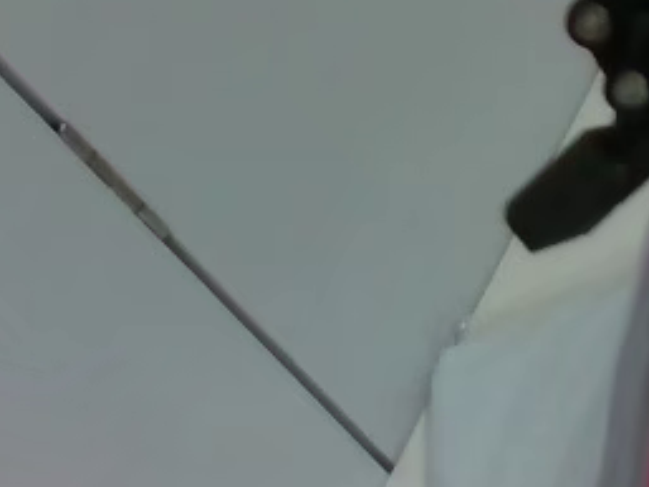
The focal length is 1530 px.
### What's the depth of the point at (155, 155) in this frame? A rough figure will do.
Approx. 40 centimeters

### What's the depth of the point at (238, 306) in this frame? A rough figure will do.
Approx. 43 centimeters

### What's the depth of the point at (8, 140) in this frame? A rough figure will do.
Approx. 37 centimeters

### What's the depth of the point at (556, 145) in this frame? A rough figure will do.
Approx. 52 centimeters

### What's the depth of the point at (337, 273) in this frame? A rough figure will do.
Approx. 45 centimeters

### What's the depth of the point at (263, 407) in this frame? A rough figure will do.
Approx. 43 centimeters

